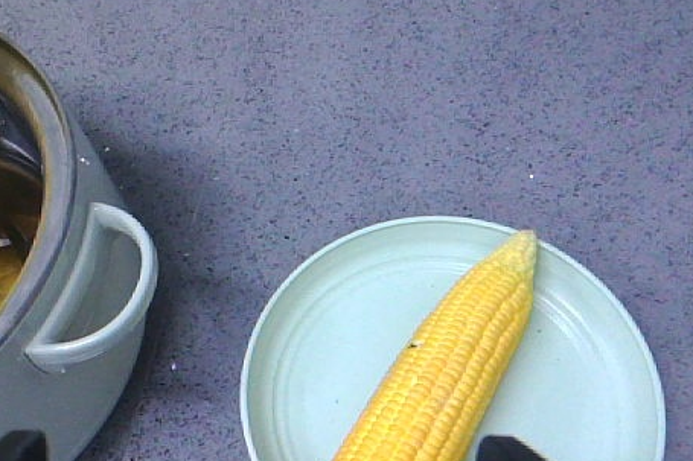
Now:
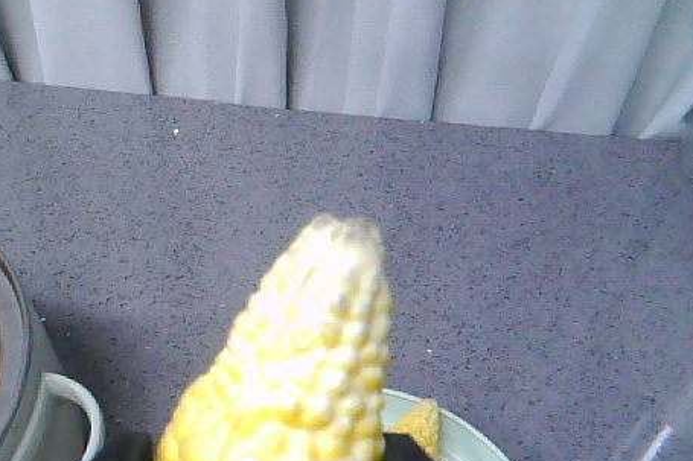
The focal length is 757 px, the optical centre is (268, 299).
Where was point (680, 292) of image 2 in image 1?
out of view
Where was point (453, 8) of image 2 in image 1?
out of view
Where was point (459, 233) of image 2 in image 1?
[576, 37]
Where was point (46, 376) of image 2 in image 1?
[94, 206]
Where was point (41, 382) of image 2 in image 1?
[90, 213]
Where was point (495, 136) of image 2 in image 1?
out of view
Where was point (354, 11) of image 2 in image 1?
out of view
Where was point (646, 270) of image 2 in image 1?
out of view
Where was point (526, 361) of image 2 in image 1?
[646, 186]
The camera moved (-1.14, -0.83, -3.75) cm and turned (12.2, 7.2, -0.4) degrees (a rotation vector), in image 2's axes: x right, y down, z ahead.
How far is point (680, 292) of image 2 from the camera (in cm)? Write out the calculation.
In image 1: out of view, so can't triangulate
Depth ~ 55.0 cm
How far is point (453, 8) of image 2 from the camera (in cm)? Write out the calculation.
In image 1: out of view, so can't triangulate
Depth ~ 59.9 cm
